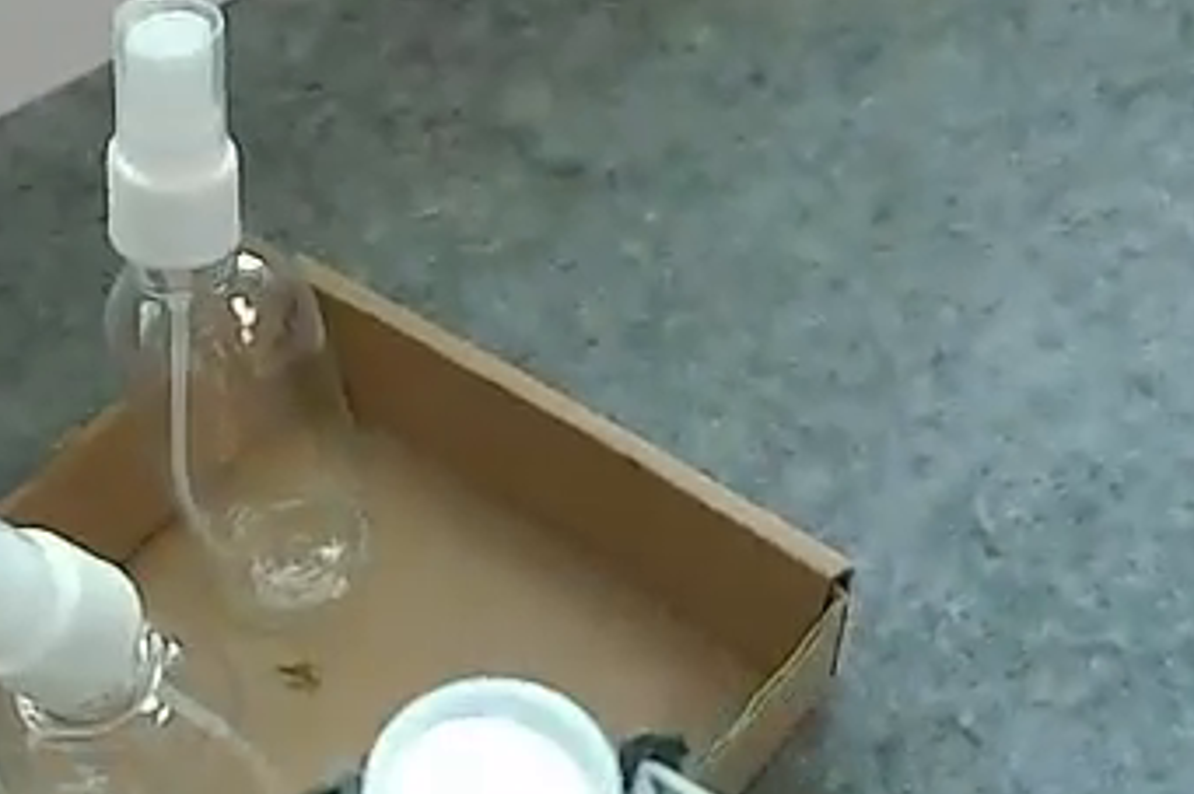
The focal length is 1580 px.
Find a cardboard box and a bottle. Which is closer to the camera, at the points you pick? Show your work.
Cardboard box: pixel (558, 554), depth ≈ 33.0 cm
Bottle: pixel (215, 334), depth ≈ 29.8 cm
Comparison: 29.8 < 33.0
Closer to the camera: bottle
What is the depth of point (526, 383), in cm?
31.5
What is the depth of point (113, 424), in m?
0.337
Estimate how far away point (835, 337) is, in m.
0.349
